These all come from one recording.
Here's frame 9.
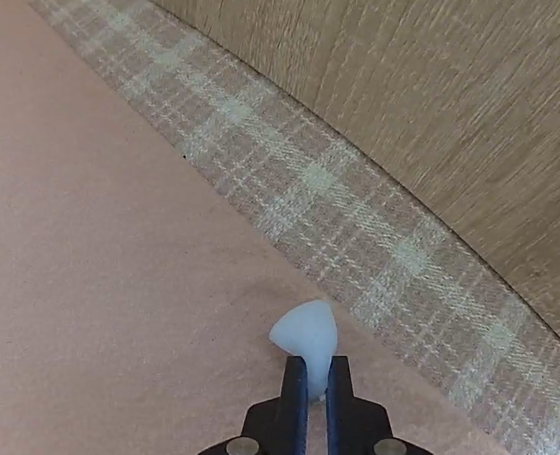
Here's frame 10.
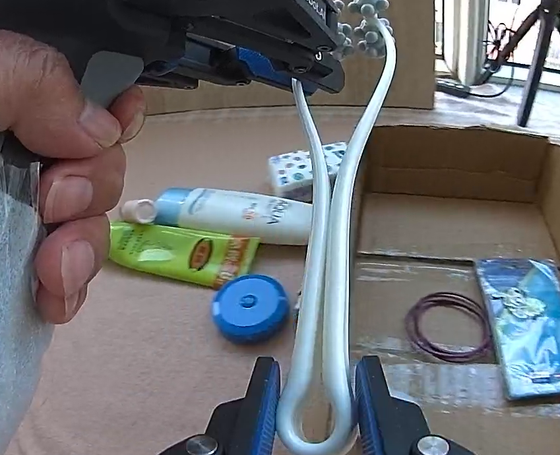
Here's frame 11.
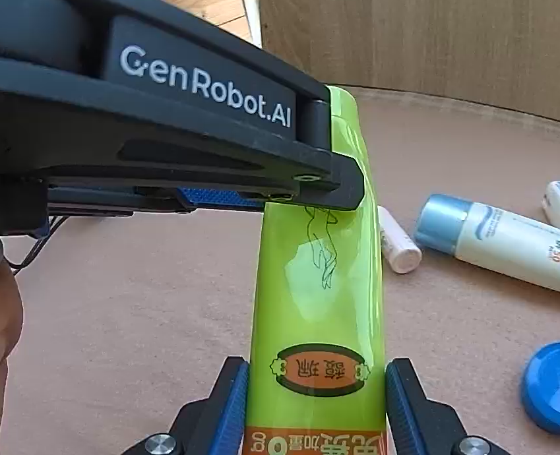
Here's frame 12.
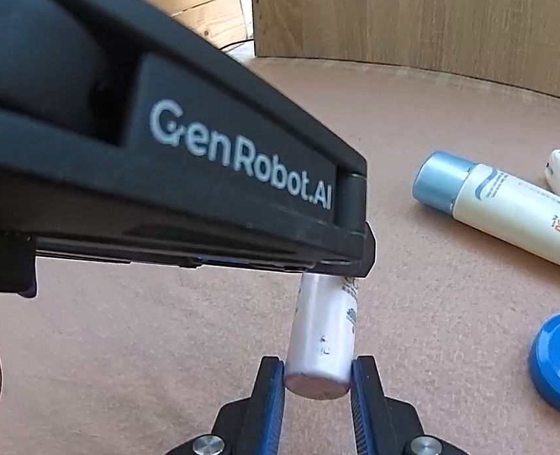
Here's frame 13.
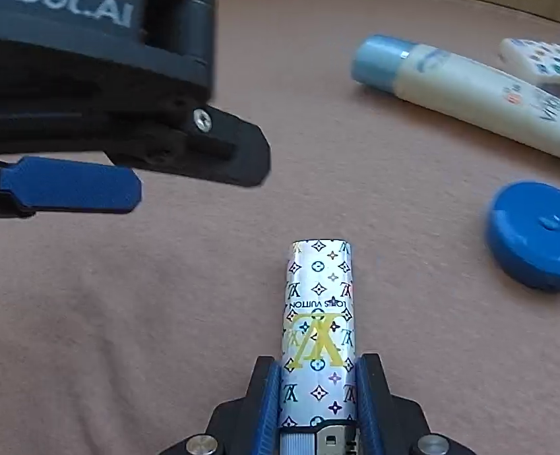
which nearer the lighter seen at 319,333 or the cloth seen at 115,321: the lighter
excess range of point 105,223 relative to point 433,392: 69 millimetres
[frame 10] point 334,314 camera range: 112 millimetres
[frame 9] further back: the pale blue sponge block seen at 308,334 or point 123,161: point 123,161
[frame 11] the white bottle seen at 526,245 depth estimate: 208 millimetres
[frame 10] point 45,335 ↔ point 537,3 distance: 589 millimetres
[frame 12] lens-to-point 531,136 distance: 301 millimetres
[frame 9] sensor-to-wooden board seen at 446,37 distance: 108 millimetres
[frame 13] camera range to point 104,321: 146 millimetres
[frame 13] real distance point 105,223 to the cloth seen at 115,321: 56 millimetres
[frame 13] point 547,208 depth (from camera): 139 millimetres
